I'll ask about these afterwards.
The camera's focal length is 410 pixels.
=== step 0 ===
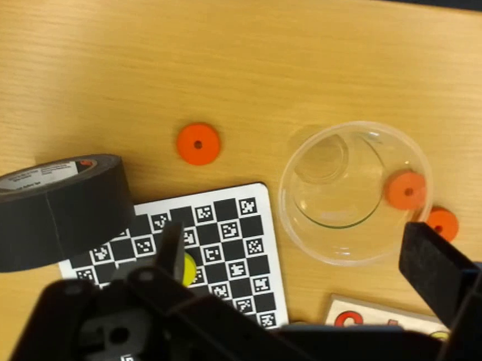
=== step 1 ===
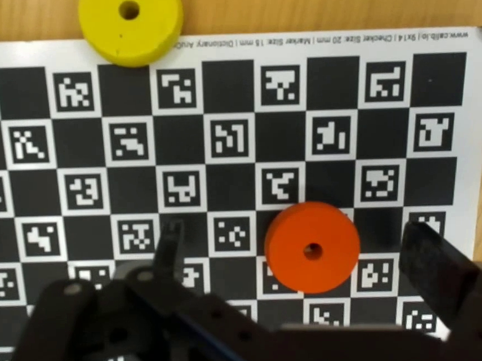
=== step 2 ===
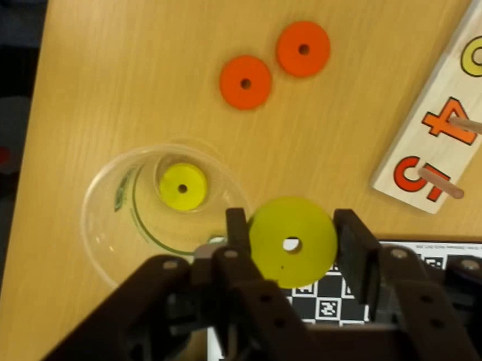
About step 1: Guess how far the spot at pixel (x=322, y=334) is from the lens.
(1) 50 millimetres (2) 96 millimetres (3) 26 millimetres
2
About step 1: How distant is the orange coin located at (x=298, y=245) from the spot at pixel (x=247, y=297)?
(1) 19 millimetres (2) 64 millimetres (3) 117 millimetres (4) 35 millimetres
4
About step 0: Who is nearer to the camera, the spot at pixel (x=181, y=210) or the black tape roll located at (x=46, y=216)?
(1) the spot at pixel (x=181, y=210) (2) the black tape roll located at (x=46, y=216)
2
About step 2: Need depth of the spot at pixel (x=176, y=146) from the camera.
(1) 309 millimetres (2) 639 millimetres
1
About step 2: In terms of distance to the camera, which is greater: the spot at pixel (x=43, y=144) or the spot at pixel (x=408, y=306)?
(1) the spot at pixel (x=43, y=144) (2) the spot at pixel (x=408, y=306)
1
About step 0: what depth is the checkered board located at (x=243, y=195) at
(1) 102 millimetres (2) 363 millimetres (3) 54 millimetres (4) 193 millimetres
2
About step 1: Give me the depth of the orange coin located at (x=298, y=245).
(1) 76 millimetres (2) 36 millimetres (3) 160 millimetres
3
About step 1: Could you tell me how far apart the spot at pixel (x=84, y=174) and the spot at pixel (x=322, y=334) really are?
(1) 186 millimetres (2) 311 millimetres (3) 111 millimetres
3
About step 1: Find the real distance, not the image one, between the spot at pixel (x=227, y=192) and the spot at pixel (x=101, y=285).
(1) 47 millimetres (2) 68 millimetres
2
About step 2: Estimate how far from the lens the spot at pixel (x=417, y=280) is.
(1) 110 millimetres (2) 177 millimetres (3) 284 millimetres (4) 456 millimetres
1
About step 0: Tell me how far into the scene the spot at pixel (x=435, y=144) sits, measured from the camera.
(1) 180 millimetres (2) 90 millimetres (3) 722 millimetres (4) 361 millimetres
4
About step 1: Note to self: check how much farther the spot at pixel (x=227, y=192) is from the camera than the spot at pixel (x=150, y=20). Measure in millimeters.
24 millimetres
